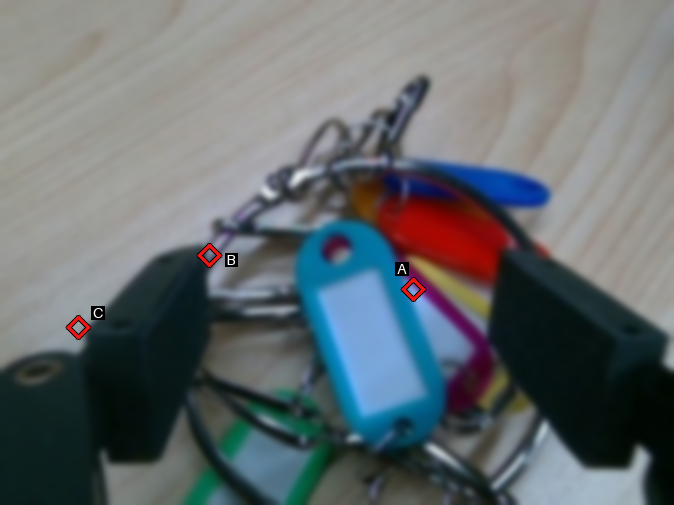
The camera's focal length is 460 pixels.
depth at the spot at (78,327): 0.107 meters
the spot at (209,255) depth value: 0.115 meters
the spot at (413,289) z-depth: 0.102 meters
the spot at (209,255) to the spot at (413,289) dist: 0.052 meters
